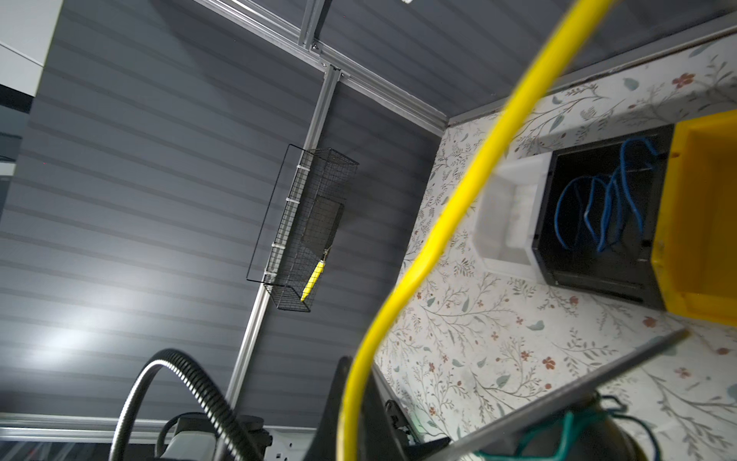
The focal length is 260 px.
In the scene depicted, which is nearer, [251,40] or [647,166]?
[647,166]

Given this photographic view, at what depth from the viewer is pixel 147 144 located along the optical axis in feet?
2.00

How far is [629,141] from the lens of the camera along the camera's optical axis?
295 millimetres

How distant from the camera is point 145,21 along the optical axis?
58.3 centimetres

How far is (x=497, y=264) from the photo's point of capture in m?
0.45

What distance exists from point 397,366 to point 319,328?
0.849 feet

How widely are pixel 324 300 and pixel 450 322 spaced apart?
38.2 cm

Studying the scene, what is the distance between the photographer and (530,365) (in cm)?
40.0

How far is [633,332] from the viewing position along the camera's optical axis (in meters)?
0.31

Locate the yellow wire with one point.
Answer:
[461,200]

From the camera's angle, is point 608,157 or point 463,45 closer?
point 608,157

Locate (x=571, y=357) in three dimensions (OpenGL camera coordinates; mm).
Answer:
(298, -171, -356)

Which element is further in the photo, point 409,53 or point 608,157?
point 409,53

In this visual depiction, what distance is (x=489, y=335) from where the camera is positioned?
1.565 ft

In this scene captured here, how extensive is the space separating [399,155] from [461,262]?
38.3cm

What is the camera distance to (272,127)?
688 mm

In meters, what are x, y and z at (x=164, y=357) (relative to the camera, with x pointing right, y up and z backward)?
(-0.082, -0.053, -0.110)

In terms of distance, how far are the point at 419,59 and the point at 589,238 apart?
19.23 inches
